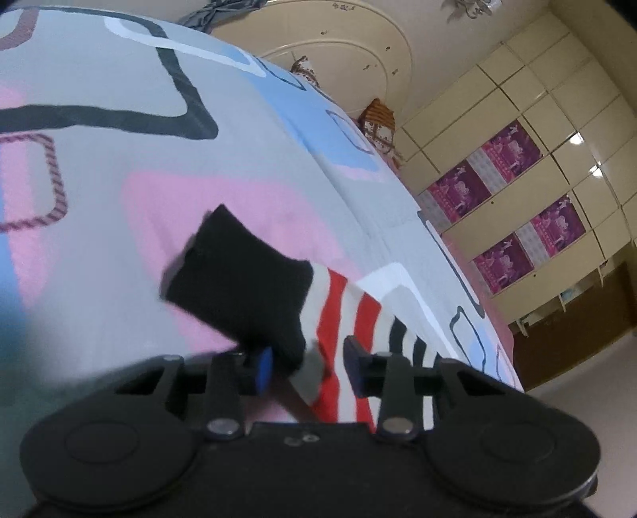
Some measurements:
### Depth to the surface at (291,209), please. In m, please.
Around 0.232 metres.

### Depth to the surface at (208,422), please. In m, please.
Around 0.059 metres.

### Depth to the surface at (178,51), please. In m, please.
Around 0.239 metres.

